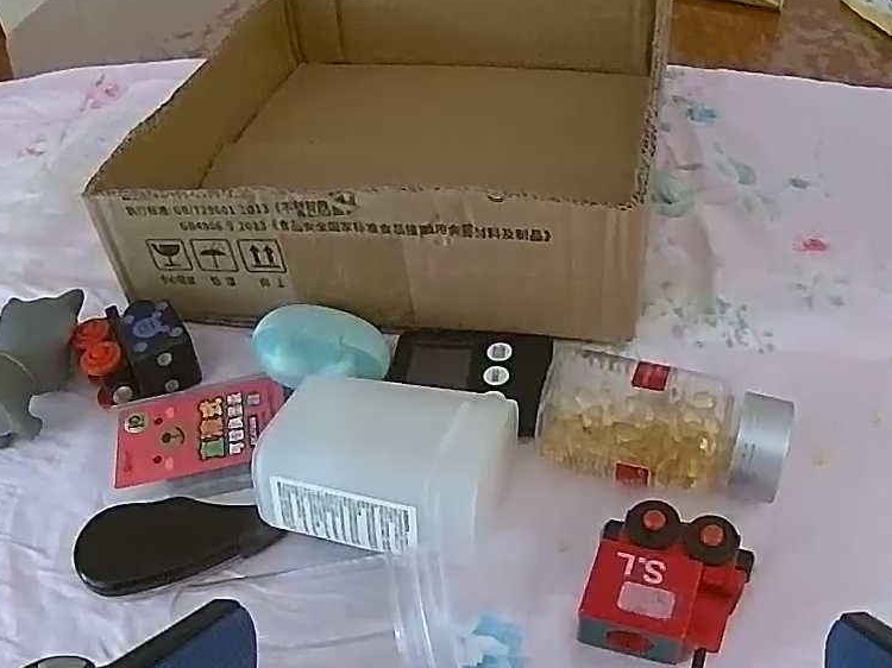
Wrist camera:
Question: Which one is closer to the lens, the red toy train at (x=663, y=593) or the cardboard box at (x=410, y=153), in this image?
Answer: The red toy train

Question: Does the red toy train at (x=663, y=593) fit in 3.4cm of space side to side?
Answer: No

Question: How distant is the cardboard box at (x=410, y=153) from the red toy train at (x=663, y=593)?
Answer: 30.3cm

